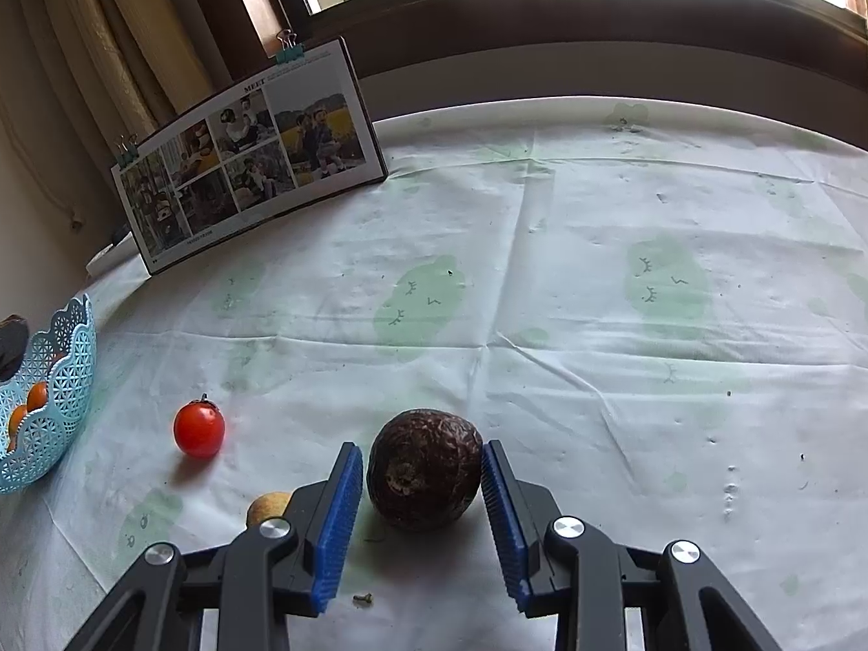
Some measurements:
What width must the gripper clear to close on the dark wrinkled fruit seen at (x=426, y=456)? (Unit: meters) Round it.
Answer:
Around 0.03 meters
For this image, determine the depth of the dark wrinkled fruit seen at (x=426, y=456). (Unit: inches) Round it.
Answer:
Around 4 inches
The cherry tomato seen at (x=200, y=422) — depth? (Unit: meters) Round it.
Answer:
Around 0.16 meters
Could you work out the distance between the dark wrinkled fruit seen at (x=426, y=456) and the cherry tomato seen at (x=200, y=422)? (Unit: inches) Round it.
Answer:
Around 5 inches
